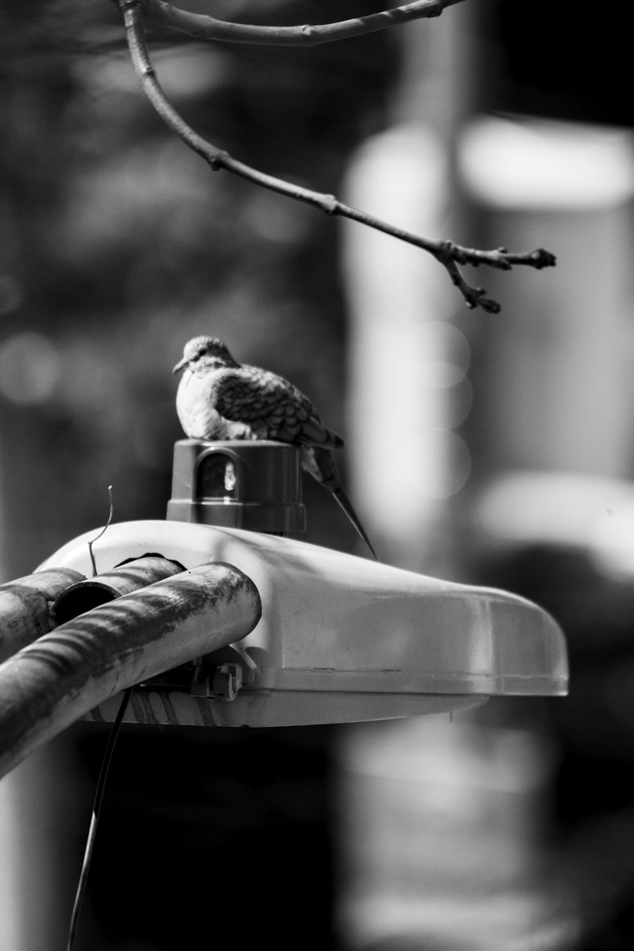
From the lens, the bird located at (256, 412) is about 144 millimetres away.
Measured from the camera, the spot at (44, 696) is 99 millimetres away.
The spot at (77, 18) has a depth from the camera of 184 millimetres.
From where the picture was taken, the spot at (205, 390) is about 145 millimetres away.
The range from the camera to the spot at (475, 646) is 142 millimetres.
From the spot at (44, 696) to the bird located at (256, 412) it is 50 millimetres.
